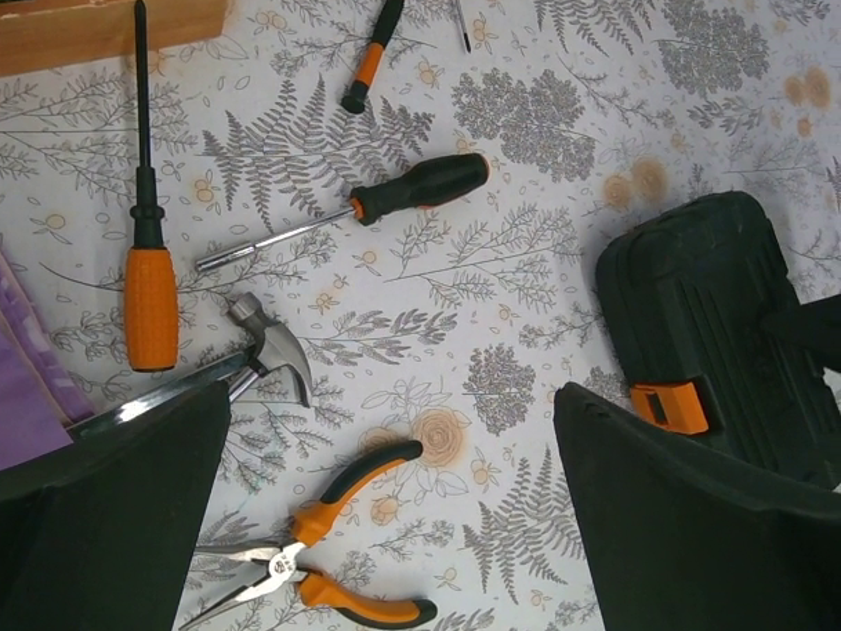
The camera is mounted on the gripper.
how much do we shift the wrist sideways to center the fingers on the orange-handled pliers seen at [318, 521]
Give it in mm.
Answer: left by 44 millimeters
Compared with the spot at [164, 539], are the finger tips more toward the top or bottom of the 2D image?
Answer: top
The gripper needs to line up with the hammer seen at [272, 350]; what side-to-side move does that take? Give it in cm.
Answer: left by 7 centimeters
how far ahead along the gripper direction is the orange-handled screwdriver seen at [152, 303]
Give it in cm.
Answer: around 10 centimeters
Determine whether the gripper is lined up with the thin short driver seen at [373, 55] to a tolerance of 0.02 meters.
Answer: no
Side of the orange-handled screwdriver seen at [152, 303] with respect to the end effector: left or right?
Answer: left
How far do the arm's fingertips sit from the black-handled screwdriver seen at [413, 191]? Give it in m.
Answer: around 0.21 meters
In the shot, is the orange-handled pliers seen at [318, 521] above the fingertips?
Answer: no
